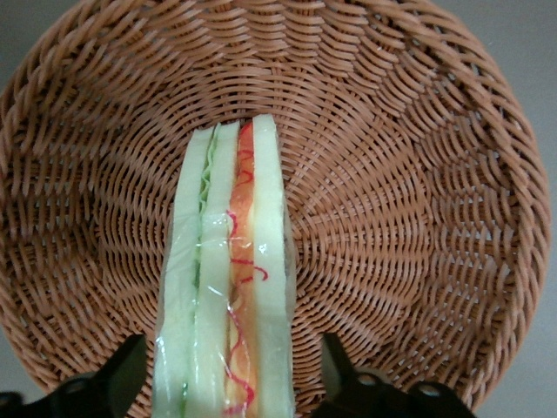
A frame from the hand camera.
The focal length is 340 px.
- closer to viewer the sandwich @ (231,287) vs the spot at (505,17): The sandwich @ (231,287).
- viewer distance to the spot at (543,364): 24.0 centimeters.
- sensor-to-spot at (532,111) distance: 20.6 centimeters.
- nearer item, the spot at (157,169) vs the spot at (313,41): The spot at (313,41).
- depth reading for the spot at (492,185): 16.6 centimeters.
